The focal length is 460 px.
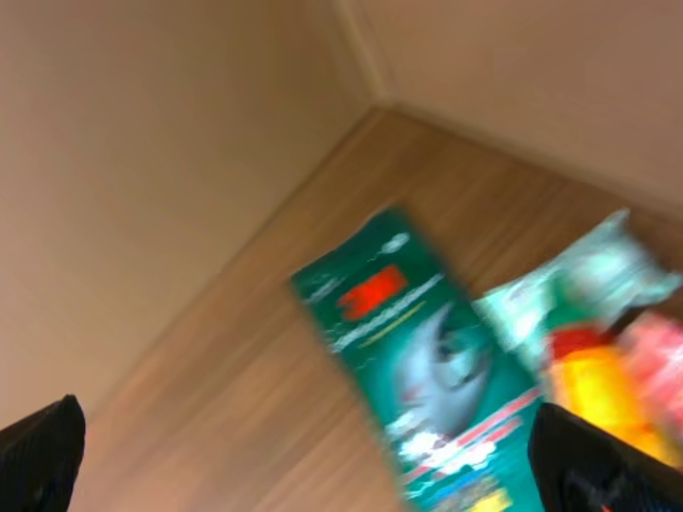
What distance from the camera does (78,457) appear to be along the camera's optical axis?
9.0cm

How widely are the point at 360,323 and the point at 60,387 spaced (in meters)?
0.362

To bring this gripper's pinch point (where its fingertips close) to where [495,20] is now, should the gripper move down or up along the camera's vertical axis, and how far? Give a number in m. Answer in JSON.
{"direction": "up", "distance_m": 0.227}

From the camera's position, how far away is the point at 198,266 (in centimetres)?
55.9

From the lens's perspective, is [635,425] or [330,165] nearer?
[635,425]

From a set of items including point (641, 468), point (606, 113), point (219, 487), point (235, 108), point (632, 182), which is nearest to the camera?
point (641, 468)

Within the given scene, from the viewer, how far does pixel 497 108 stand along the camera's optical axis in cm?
46.7

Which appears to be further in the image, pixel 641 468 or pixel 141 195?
pixel 141 195

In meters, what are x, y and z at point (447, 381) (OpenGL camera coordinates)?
(0.087, -0.104, -0.389)

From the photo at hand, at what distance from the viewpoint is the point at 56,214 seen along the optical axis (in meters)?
0.417

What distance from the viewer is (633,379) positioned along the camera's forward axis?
0.329m

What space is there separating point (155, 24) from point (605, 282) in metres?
0.432

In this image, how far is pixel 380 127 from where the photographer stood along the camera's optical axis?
582mm

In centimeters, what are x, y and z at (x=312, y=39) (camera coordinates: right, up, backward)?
(-3.3, 24.0, -50.7)

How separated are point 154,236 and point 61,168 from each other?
123 millimetres

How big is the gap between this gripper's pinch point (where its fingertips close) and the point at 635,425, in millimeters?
302

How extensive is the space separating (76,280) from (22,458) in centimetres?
45.2

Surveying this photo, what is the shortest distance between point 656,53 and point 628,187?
130mm

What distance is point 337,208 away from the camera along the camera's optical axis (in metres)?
0.547

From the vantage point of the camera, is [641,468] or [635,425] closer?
[641,468]

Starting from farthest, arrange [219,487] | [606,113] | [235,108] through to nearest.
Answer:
[235,108]
[219,487]
[606,113]

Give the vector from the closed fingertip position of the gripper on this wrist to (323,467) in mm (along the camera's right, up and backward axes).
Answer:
(-9, -152, -313)

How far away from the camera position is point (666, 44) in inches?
11.94

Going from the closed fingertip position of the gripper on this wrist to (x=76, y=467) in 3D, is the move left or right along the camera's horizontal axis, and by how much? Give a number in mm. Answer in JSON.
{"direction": "left", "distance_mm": 46}

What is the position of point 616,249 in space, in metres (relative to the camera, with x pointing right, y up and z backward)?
(0.217, 0.005, -0.380)

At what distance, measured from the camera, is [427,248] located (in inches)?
18.33

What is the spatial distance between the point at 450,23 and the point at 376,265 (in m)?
0.235
